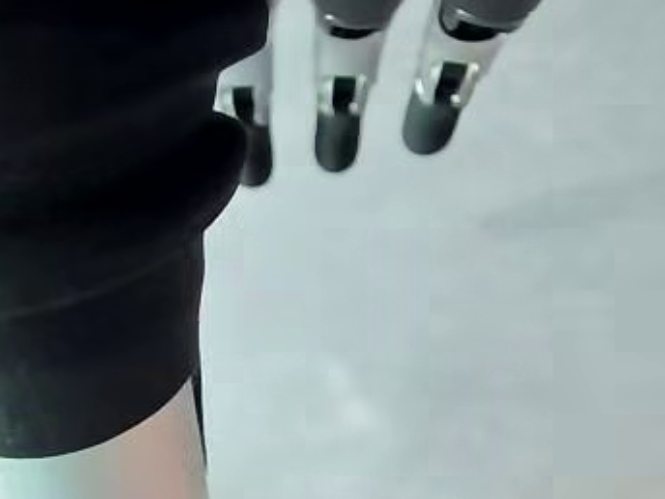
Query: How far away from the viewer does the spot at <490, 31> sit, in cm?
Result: Approx. 12.7 cm.
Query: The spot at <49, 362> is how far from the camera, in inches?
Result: Approx. 2.4 in.
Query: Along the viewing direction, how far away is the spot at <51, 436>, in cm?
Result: Approx. 6.6 cm.
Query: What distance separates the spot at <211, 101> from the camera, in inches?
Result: Approx. 2.5 in.
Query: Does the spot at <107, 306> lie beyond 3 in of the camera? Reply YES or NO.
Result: NO.
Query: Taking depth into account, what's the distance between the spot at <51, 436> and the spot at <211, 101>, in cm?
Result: Approx. 4.3 cm.
